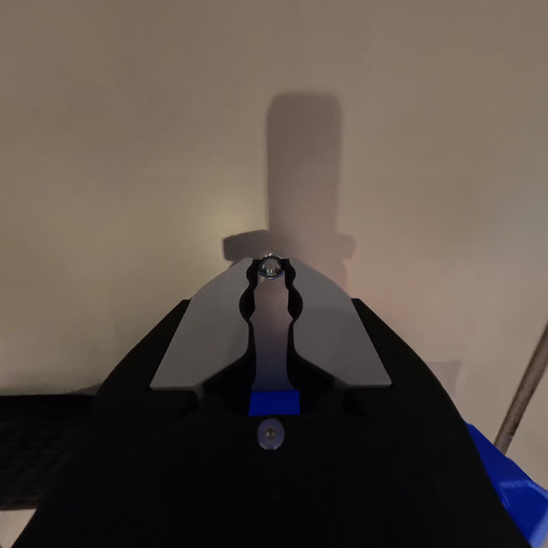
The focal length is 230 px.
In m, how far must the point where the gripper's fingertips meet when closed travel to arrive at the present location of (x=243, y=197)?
0.055

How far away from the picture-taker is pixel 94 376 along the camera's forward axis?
20.5cm

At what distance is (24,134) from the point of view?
142 mm

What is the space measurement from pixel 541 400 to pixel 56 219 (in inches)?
19.03

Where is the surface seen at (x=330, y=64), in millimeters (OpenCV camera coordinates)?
(34, -126, 139)

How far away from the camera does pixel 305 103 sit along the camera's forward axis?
145 millimetres

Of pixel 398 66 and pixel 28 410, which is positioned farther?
pixel 28 410

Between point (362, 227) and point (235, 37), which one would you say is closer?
point (235, 37)

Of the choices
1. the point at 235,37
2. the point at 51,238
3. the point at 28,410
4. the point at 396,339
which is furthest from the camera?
the point at 28,410

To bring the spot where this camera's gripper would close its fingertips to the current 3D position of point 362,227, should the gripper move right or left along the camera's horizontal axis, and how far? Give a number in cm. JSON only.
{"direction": "right", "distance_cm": 6.9}

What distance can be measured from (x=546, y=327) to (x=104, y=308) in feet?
1.295

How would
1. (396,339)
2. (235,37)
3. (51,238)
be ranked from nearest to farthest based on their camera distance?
(396,339)
(235,37)
(51,238)

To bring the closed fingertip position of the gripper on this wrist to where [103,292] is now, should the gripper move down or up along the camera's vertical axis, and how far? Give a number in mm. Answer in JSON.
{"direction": "down", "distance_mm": 21}

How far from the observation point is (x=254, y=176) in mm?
158

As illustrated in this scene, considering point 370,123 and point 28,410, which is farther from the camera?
point 28,410

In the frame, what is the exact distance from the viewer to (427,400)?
0.198 ft

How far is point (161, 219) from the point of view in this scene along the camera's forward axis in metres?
0.164

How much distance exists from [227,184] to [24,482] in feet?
1.070

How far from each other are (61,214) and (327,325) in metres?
0.192

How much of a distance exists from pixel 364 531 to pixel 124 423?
0.055 metres

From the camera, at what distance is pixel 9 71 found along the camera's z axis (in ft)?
0.430

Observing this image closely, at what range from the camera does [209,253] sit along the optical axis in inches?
6.86

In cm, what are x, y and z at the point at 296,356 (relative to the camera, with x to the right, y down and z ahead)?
(0.7, 2.6, 7.2)

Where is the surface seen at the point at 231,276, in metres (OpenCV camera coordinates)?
(-0.021, 0.001, 0.111)

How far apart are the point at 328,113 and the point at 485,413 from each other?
1.110 ft

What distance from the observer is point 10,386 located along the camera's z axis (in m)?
0.202

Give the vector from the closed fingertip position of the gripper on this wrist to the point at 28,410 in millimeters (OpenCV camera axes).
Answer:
(-206, 122, 49)
